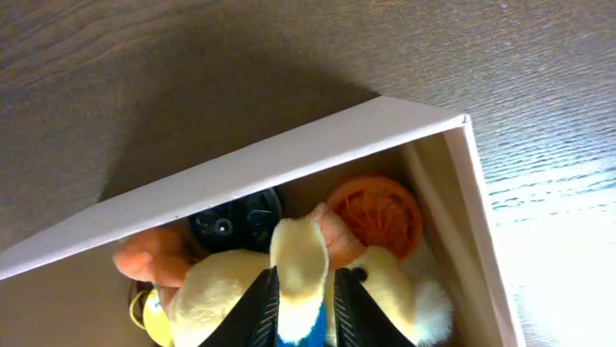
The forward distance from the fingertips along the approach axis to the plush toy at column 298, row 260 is 0.011 m.
